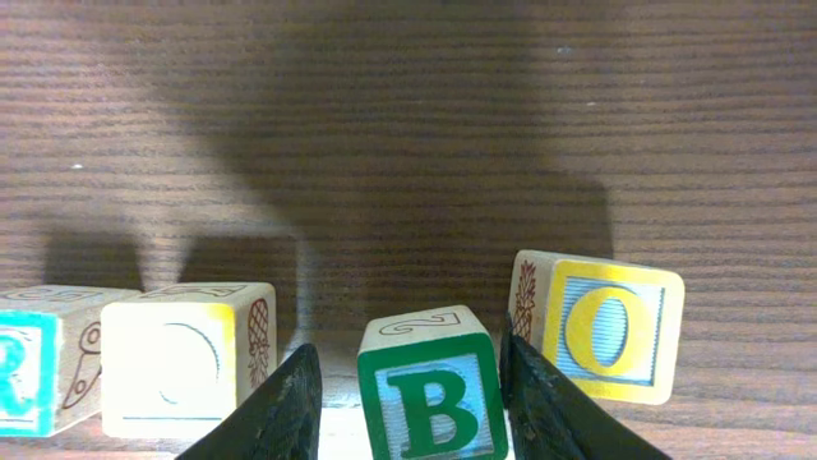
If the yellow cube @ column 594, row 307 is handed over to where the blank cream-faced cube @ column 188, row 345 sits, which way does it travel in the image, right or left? left
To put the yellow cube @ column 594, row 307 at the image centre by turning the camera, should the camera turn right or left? right
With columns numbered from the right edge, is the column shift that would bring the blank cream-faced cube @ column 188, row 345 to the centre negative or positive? negative
